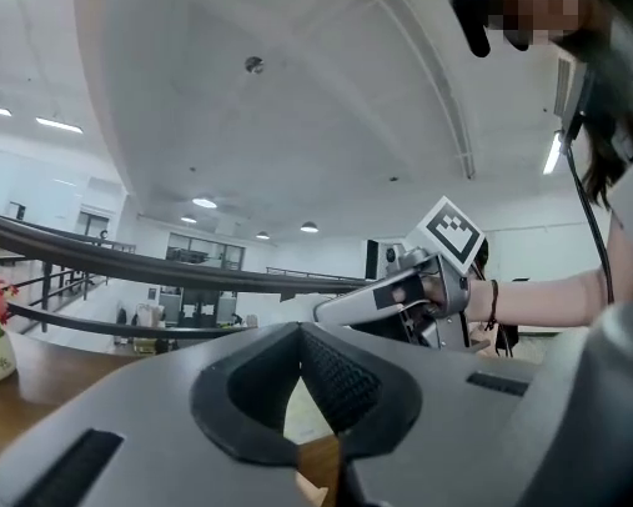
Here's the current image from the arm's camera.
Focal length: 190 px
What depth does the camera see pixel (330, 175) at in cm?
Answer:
The camera sees pixel (330, 175) at a depth of 383 centimetres.
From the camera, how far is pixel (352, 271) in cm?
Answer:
Relative to the camera, pixel (352, 271) sits at a depth of 612 centimetres.
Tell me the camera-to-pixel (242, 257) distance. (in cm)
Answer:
From where the picture was taken, pixel (242, 257) is about 600 centimetres away.
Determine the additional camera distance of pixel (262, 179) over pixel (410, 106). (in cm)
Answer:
Pixel (262, 179) sits deeper in the scene than pixel (410, 106), by 177 centimetres.
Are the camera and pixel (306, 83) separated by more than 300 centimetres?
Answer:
nope
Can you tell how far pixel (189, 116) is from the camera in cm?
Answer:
Measured from the camera, pixel (189, 116) is 212 centimetres away.
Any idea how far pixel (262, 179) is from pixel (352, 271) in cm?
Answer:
Pixel (262, 179) and pixel (352, 271) sit about 395 centimetres from each other.
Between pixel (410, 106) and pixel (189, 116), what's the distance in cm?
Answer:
The segment joining pixel (410, 106) and pixel (189, 116) has a length of 342 centimetres.
